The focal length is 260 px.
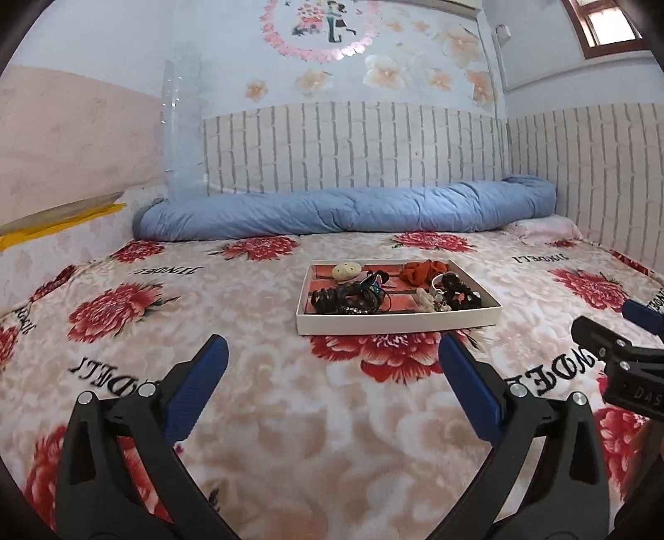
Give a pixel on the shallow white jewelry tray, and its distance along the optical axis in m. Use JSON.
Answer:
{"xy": [399, 322], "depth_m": 0.349}

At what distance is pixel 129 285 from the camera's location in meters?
0.529

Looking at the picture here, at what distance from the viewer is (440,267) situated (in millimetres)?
520

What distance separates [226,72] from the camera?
107.0cm

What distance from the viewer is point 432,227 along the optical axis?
0.926 metres

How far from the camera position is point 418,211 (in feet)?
3.037

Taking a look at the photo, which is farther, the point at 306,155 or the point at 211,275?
the point at 306,155

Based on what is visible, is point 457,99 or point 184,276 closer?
point 184,276

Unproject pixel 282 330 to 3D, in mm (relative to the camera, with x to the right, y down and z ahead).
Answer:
(-75, 101, 375)

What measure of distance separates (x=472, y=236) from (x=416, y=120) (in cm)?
74.7

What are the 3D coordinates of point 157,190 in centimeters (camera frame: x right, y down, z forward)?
(-94.0, -39.9, 111.3)

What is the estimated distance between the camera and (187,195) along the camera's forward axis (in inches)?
50.67

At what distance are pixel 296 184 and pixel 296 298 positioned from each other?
0.977m

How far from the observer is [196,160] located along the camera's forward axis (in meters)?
1.232

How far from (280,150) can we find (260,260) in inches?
31.98

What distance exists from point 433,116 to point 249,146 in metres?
1.026

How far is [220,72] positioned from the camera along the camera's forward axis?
3.506ft

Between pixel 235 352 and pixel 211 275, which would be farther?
pixel 211 275

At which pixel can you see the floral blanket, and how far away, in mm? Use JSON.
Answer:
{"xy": [249, 299], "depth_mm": 469}
